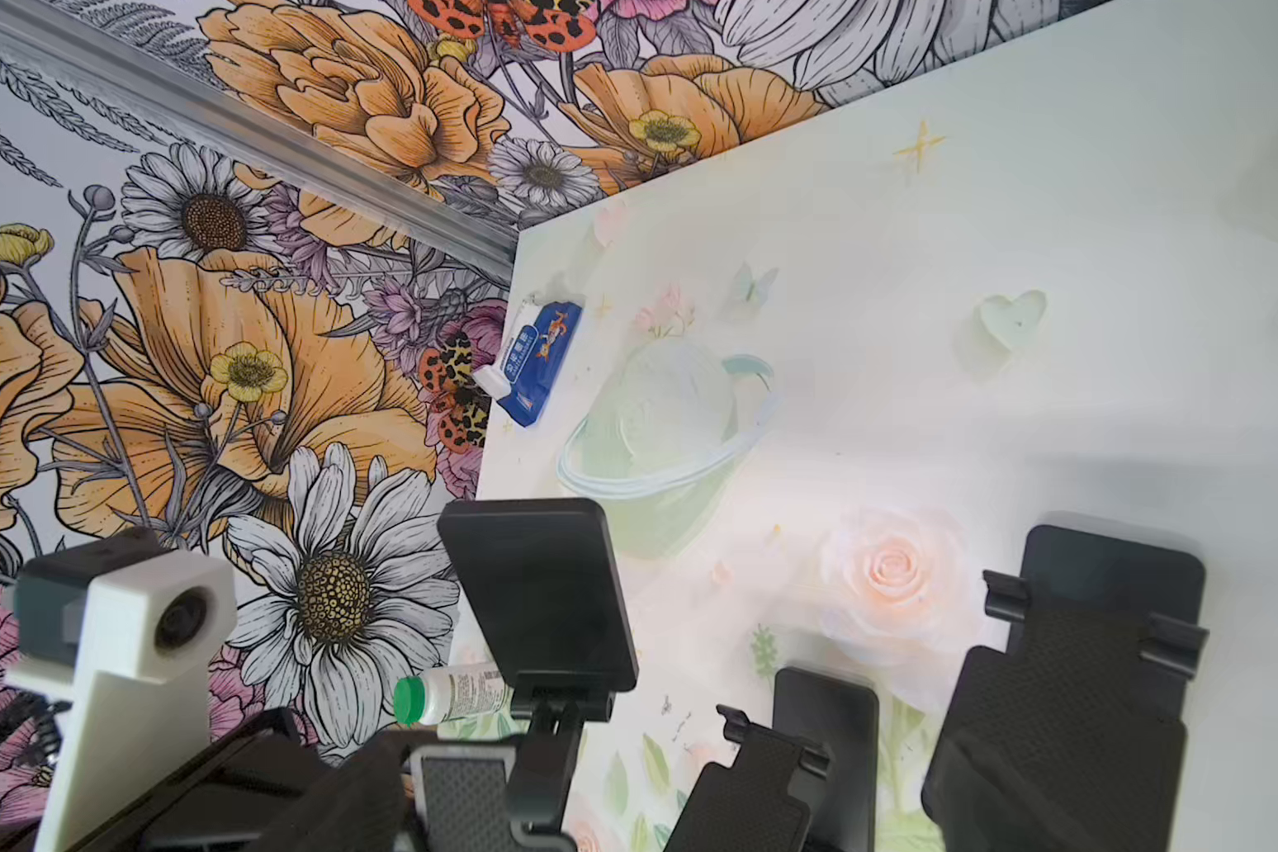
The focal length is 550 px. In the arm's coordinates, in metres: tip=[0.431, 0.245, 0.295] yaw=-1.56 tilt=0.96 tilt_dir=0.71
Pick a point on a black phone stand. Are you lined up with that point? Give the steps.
Black phone stand: at (772, 836)
Spot straight below the gripper: (976, 653)
Error right in the picture ≈ -0.104 m
Error up in the picture ≈ -0.092 m
Picture right, in the arm's axes = (cos(yaw), sin(yaw)) = (cos(-1.56), sin(-1.56)) = (0.011, -1.000)
Picture up, in the arm's axes = (-sin(yaw), cos(yaw)) = (1.000, 0.011)
Move = error right × picture right + error up × picture up = -0.104 × (0.011, -1.000) + (-0.092) × (1.000, 0.011) = (-0.093, 0.103) m
New position = tip + move = (0.431, 0.245) + (-0.093, 0.103) = (0.338, 0.348) m
Distance to move = √((-0.093)² + 0.103²) = 0.139 m
Lined up (within 0.02 m)? 0.139 ≥ 0.02, so no
